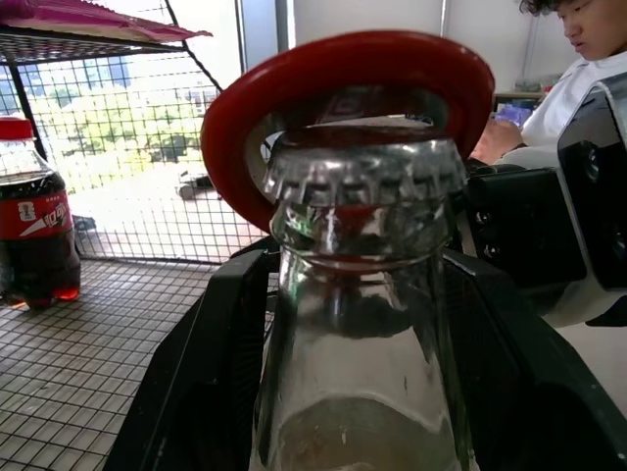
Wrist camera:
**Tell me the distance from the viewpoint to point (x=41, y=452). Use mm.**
It's 199 millimeters away.

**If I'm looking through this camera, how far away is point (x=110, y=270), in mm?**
Depth: 391 millimeters.

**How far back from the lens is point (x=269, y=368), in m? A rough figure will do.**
Close to 0.08 meters.

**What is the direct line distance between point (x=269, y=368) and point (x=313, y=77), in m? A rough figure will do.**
Straight line: 0.06 meters.

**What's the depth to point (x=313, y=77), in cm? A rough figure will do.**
About 6 centimeters.

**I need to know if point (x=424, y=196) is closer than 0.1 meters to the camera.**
Yes

